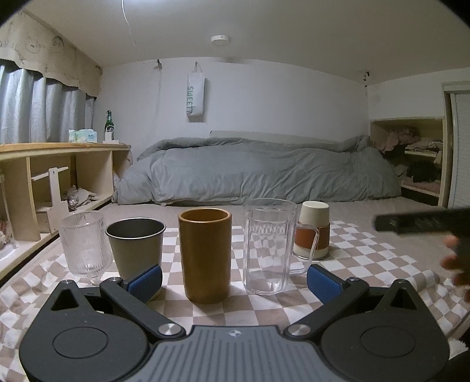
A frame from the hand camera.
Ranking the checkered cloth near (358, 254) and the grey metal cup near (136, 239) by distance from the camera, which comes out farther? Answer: The checkered cloth.
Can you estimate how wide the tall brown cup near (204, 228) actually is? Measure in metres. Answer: 0.07 metres.
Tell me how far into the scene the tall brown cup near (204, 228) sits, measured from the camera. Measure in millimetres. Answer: 256 millimetres.
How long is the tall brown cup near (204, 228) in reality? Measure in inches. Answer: 5 inches.
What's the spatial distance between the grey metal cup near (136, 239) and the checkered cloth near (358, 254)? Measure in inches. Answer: 17 inches.
